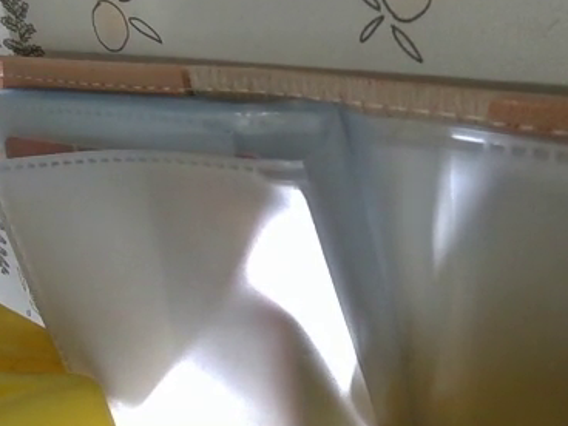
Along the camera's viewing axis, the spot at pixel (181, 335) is 93 millimetres out.
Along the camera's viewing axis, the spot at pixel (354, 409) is 83 millimetres out.
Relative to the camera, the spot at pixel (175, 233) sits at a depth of 85 millimetres.
